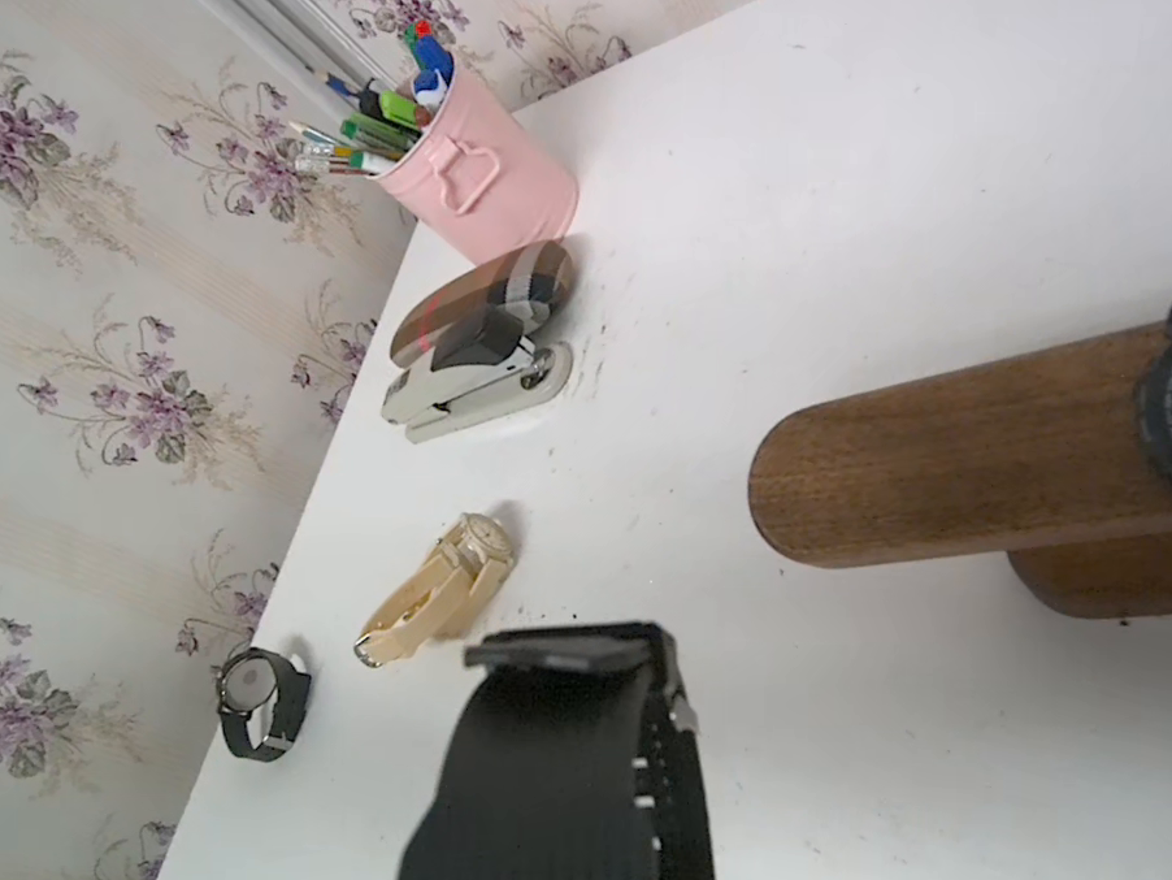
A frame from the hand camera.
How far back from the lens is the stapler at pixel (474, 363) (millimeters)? 524 millimeters
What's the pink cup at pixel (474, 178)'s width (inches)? 4.2 inches
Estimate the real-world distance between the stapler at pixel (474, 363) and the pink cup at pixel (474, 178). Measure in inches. 4.7 inches
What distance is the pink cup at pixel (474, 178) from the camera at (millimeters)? 557 millimeters
